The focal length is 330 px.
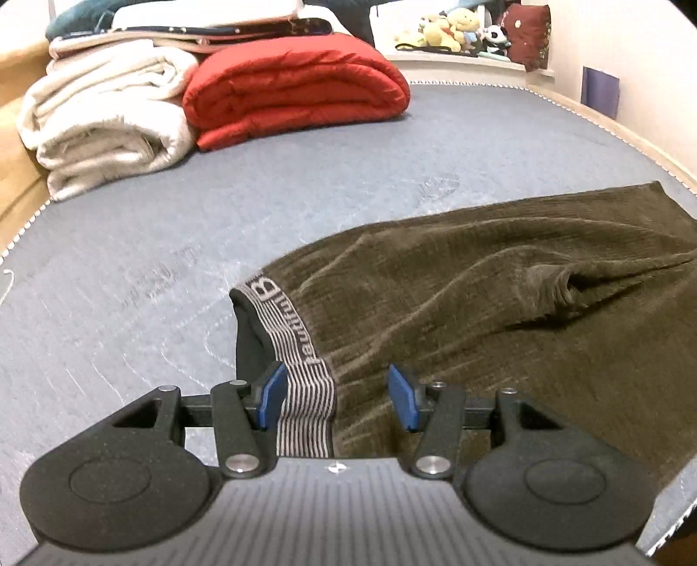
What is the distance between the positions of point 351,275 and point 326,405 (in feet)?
0.47

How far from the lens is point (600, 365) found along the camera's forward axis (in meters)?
0.23

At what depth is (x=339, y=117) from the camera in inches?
27.73

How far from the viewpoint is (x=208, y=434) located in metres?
0.24

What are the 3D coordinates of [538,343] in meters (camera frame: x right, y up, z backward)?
(0.177, -0.045, -0.254)

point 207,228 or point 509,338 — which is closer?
point 509,338

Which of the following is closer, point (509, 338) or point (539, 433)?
point (539, 433)

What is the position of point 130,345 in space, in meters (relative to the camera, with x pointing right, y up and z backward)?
(-0.238, -0.057, -0.304)

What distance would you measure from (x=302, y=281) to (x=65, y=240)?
0.60 m

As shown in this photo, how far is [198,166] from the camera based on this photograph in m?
0.65

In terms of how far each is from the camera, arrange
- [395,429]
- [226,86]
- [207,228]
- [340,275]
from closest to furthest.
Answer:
[395,429], [340,275], [207,228], [226,86]

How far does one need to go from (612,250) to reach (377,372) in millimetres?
378

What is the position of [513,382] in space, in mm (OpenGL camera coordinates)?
(141, -73, -234)

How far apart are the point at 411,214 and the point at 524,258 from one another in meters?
0.17

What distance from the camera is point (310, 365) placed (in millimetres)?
248

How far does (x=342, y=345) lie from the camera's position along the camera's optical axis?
27.0cm

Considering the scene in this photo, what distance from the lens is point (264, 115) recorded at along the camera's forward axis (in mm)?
671

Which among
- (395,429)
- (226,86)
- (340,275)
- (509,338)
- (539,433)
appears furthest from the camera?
(226,86)

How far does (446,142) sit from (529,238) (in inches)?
14.77

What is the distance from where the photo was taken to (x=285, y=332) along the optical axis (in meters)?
0.28

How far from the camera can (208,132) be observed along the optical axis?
0.67 m

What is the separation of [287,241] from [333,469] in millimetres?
365

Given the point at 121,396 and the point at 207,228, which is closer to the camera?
the point at 121,396
